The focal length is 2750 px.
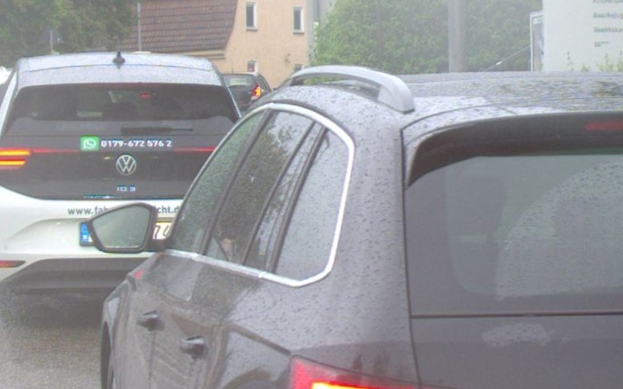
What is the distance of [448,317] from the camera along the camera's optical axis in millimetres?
4572

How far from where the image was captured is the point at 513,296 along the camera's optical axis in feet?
14.8

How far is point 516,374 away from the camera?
4.56m

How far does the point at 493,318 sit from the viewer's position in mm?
4579

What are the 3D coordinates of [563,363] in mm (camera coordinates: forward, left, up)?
(4655, -425, -283)

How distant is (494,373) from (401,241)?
27cm

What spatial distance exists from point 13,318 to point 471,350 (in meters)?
10.7

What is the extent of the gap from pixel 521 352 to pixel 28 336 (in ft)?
34.8

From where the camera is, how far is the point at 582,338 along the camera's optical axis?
14.6ft

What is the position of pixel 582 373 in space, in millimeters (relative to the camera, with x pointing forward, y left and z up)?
(4495, -440, -289)

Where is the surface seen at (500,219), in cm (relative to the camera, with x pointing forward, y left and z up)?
(459, -31, -4)

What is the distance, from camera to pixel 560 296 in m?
4.42

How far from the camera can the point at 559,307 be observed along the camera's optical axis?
449 centimetres

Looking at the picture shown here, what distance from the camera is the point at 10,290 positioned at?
15.1 metres

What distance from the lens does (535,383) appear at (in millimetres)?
4471
